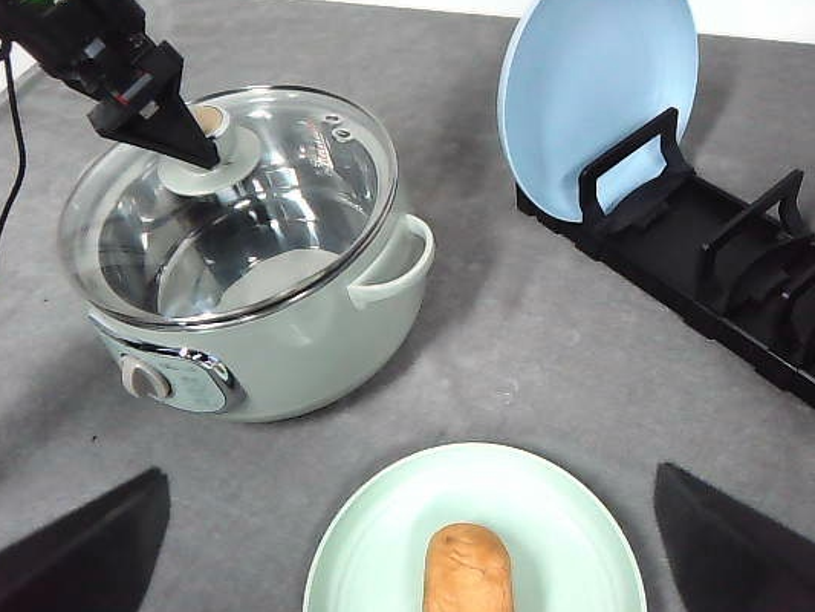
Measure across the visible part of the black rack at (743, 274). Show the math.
Real size ≈ 13.0 cm
Edge pixels: (698, 329), (802, 179)
Size in pixels = √((802 - 698)² + (329 - 179)²) = 183 px
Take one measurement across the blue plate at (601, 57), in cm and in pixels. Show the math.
Real size ≈ 19.3 cm
Edge pixels: (504, 153), (687, 1)
Size in pixels = √((687 - 504)² + (153 - 1)²) = 238 px
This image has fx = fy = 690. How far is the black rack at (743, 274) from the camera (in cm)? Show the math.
Depth = focal length · real size / size in pixels = 690 · 13.0 / 183 = 49.0 cm
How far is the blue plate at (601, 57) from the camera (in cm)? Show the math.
Depth = focal length · real size / size in pixels = 690 · 19.3 / 238 = 56.0 cm
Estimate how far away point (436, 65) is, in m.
0.78
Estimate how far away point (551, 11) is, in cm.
49.9
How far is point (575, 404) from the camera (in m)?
0.49
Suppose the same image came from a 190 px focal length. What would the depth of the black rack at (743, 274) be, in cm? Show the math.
Depth = focal length · real size / size in pixels = 190 · 13.0 / 183 = 13.5 cm
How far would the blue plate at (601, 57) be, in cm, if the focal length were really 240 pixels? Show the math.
Depth = focal length · real size / size in pixels = 240 · 19.3 / 238 = 19.5 cm
